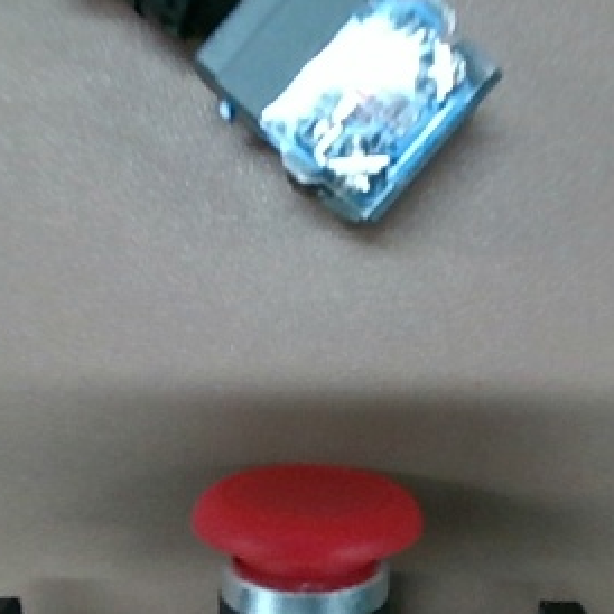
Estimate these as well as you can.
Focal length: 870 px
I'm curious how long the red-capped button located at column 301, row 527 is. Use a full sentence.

The length of the red-capped button located at column 301, row 527 is about 0.038 m.

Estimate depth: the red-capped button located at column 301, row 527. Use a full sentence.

Along the camera's viewing axis, the red-capped button located at column 301, row 527 is 0.138 m out.

